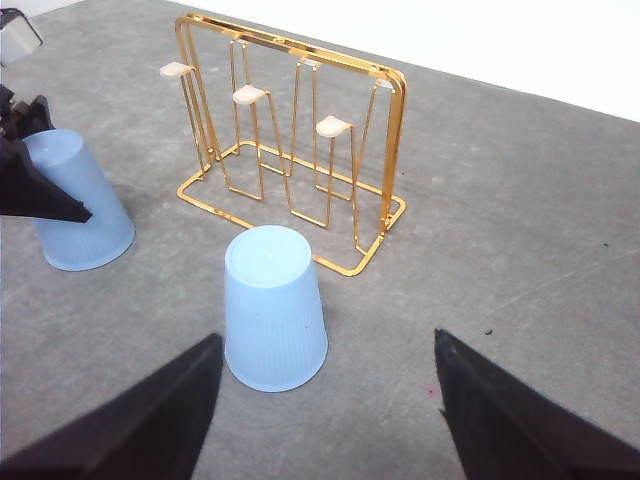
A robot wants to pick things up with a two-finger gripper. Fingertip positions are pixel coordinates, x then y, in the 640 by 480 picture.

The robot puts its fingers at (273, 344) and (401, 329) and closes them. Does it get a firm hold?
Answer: No

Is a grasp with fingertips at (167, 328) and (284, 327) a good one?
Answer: No

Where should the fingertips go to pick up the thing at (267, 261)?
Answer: [[211, 302], [332, 287]]

